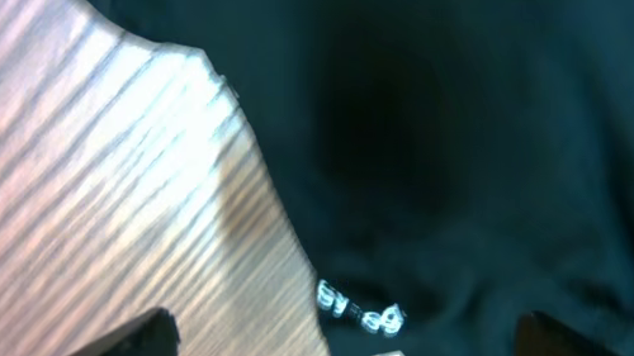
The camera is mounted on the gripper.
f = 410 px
Operator: From where this photo was taken, how far away is the point at (496, 321) in centimetres?
Robot: 16.7
Operator: Say whether the point at (531, 141) is located less than 7 cm from the camera that shot this. Yes or no?
Robot: No
Operator: Tell me if the point at (477, 200) is nearer to the camera than 7 cm. Yes or no?
Robot: No
Operator: Measure how far the point at (274, 28) and the point at (422, 321) are from each other. I need it in centimetres.
Robot: 12.6
Operator: Along the viewing direction, how far away is the point at (422, 321) in centimetres?
Robot: 16.5
Operator: the depth at the point at (274, 28) in centimetres?
Robot: 14.3
